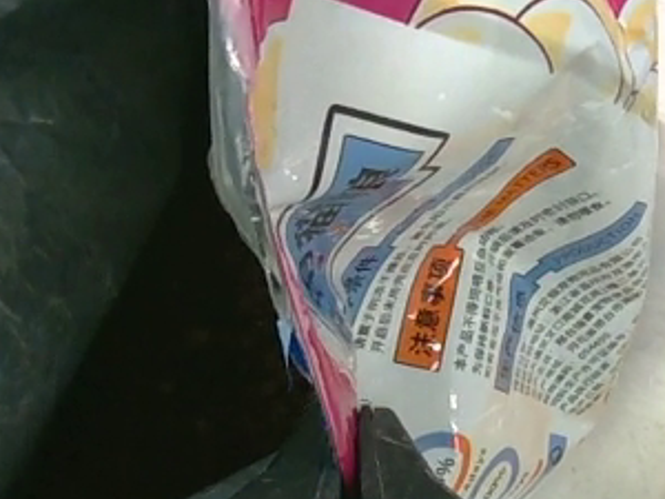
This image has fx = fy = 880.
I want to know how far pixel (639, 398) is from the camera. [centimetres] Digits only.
36
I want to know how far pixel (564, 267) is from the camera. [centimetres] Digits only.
23
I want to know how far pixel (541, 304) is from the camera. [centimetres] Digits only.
22
